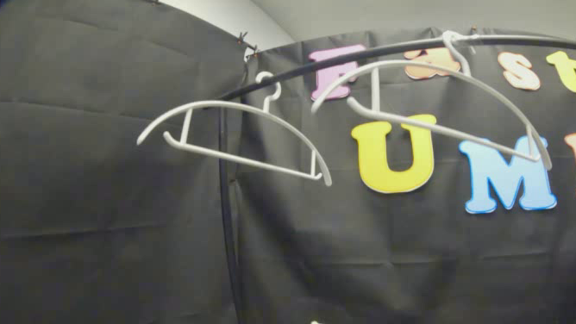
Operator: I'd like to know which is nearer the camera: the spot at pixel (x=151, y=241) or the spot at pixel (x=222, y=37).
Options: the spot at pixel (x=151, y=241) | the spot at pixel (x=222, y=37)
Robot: the spot at pixel (x=151, y=241)
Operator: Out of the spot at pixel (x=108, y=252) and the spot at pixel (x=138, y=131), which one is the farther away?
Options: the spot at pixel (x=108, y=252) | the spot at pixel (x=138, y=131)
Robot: the spot at pixel (x=138, y=131)
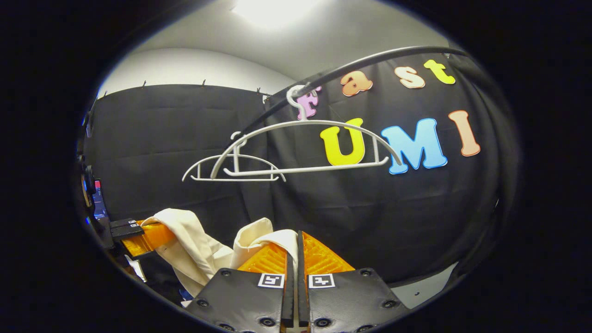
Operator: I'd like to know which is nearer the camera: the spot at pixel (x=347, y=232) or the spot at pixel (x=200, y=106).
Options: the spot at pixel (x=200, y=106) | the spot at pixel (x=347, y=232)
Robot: the spot at pixel (x=347, y=232)
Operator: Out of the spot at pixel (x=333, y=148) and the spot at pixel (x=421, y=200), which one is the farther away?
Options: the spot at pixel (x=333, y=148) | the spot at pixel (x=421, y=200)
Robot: the spot at pixel (x=333, y=148)
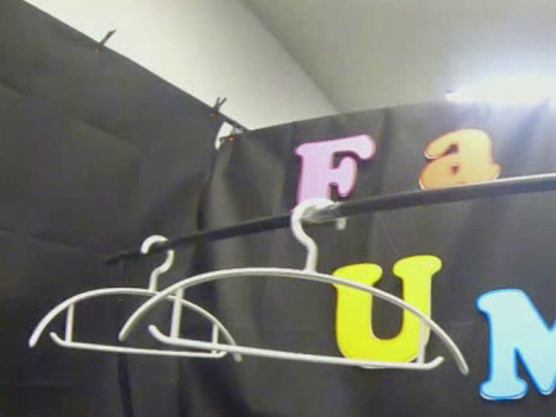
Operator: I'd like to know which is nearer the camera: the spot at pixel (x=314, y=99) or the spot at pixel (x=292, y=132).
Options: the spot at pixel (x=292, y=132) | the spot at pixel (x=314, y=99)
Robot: the spot at pixel (x=292, y=132)
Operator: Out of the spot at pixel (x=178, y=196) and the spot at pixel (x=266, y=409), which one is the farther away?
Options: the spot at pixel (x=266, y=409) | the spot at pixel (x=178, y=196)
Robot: the spot at pixel (x=178, y=196)
